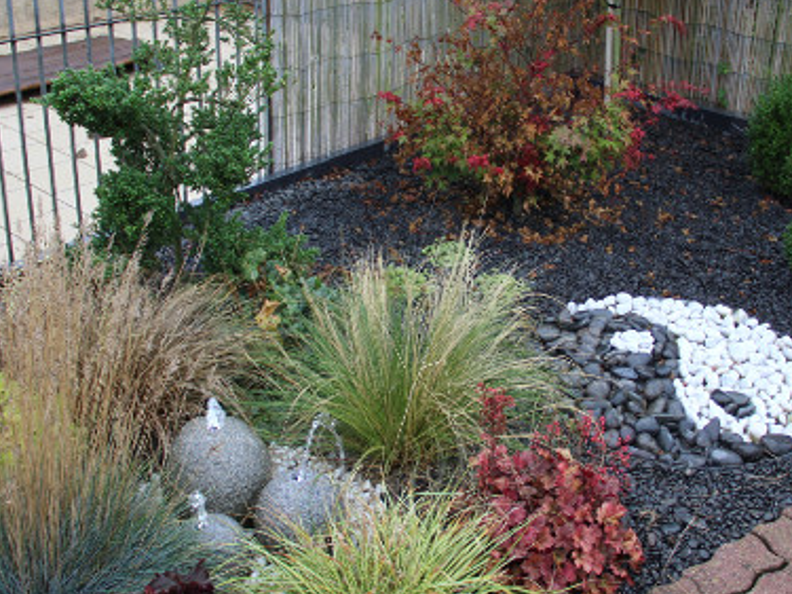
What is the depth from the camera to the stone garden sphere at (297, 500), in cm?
355.7
